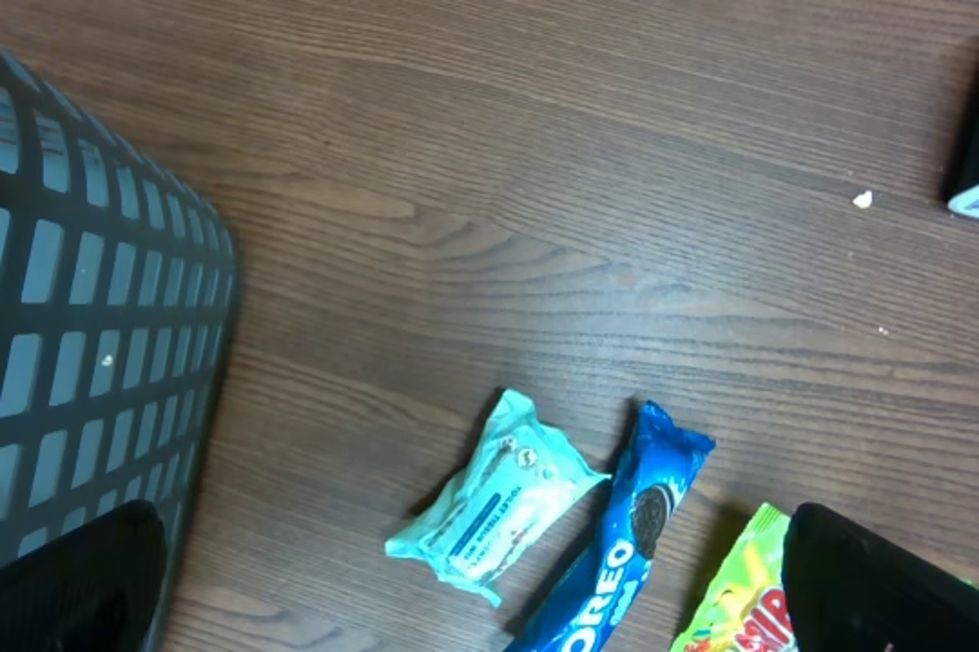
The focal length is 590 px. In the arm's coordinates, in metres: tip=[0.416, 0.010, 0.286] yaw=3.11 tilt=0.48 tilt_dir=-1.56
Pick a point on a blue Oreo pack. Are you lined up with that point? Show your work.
Blue Oreo pack: at (575, 622)
Spot straight below the gripper: (473, 389)
Gap right in the image: about 0.061 m
Gap up in the image: about -0.132 m
Image right, in the arm's axes = (cos(yaw), sin(yaw)) = (cos(3.11), sin(3.11)) = (-1.000, 0.032)
Image up, in the arm's axes = (-sin(yaw), cos(yaw)) = (-0.032, -1.000)
Move = gap right * image right + gap up * image up = 0.061 * (-1.000, 0.032) + (-0.132) * (-0.032, -1.000) = (-0.057, 0.134) m
New position = tip + move = (0.416, 0.010) + (-0.057, 0.134) = (0.359, 0.144) m
Length of the move = sqrt((-0.057)^2 + 0.134^2) = 0.146 m
Lined up (within 0.02 m)? 0.146 >= 0.02, so no
